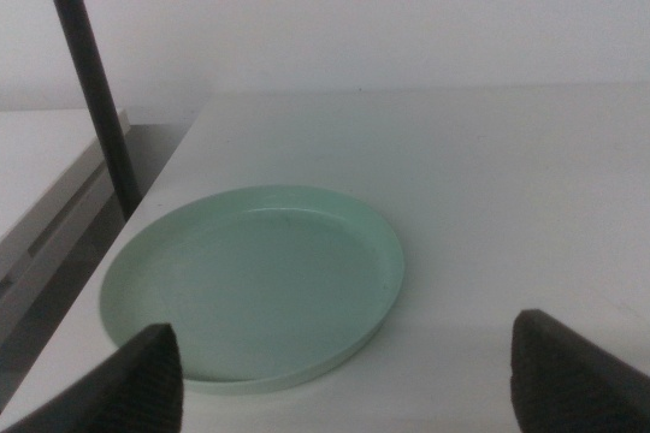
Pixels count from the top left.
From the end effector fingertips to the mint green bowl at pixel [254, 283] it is twenty-four centimetres.
